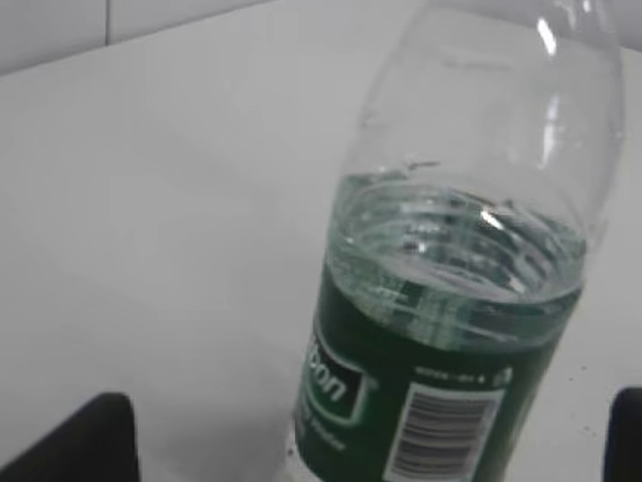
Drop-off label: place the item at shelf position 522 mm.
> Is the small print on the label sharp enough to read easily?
No, the image is a bit blurry and the small print is hard to read.
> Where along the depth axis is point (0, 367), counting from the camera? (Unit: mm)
Roughly 232mm.
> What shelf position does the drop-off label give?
The label gives a shelf position of 522 mm.
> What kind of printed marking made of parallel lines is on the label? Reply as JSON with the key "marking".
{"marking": "barcode"}
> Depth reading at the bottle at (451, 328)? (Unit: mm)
The depth is 144mm.
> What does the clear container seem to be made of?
It seems to be made of clear plastic.
